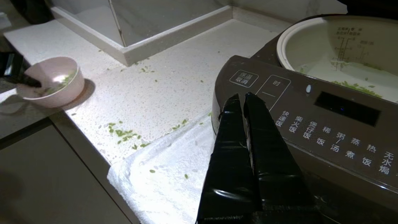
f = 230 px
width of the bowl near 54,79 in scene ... 13.3 cm
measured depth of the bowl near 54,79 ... 53.0 cm
